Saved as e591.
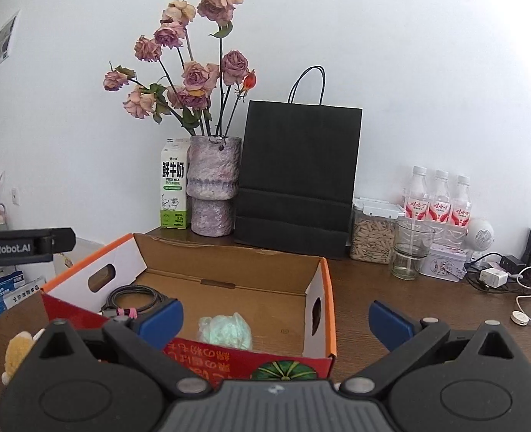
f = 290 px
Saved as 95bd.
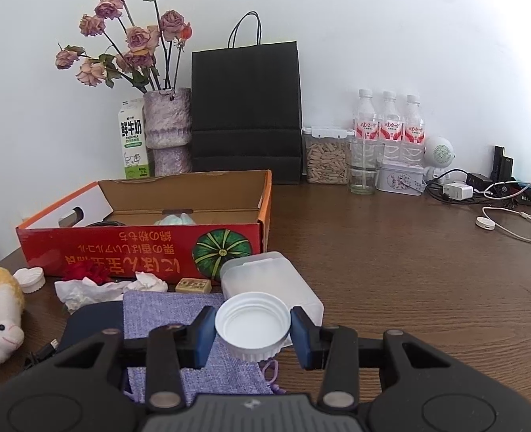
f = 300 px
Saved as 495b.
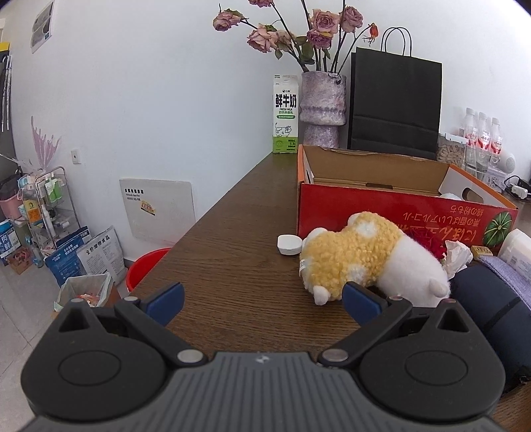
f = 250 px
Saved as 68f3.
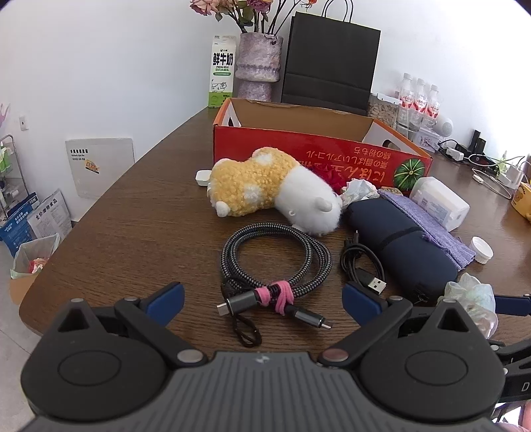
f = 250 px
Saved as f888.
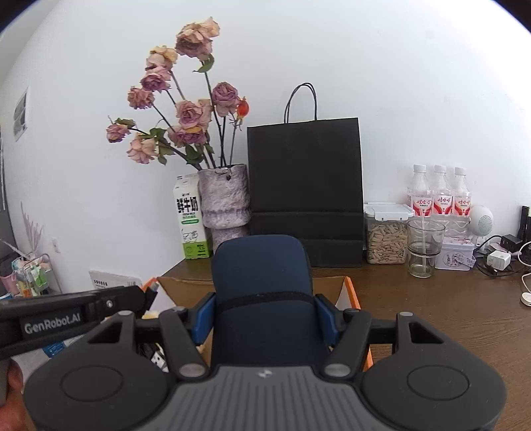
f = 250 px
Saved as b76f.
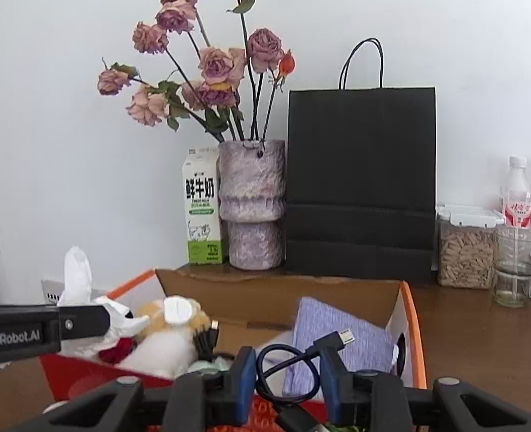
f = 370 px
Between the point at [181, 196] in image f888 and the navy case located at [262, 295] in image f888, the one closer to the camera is the navy case located at [262, 295] in image f888.
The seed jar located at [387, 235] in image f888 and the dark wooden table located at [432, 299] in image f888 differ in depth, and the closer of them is the dark wooden table.
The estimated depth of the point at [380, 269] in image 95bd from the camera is 12.7 in.
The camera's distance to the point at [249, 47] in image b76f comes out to 21.9 in.
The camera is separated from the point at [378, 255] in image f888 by 20.6 in.
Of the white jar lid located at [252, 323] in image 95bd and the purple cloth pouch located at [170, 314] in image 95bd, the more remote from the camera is the purple cloth pouch.
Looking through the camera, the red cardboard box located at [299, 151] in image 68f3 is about 11.9 in away.
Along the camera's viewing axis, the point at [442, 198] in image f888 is 19.1 in out.
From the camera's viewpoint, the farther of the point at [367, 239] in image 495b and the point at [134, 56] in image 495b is the point at [134, 56] in image 495b.
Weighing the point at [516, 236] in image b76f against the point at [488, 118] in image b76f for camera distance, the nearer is the point at [516, 236] in image b76f.
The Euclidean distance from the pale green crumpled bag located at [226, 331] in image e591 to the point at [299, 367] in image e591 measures 3.3 in.
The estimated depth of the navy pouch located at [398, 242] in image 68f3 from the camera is 8.3 in.
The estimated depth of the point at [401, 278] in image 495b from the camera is 6.7 in.
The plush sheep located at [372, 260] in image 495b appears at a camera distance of 7.3 in.
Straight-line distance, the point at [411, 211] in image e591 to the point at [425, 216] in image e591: 1.7 in.
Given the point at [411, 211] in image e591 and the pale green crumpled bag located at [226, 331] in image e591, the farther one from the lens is the point at [411, 211] in image e591.
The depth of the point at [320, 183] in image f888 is 20.0 in.
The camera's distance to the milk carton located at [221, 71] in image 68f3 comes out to 24.8 in.
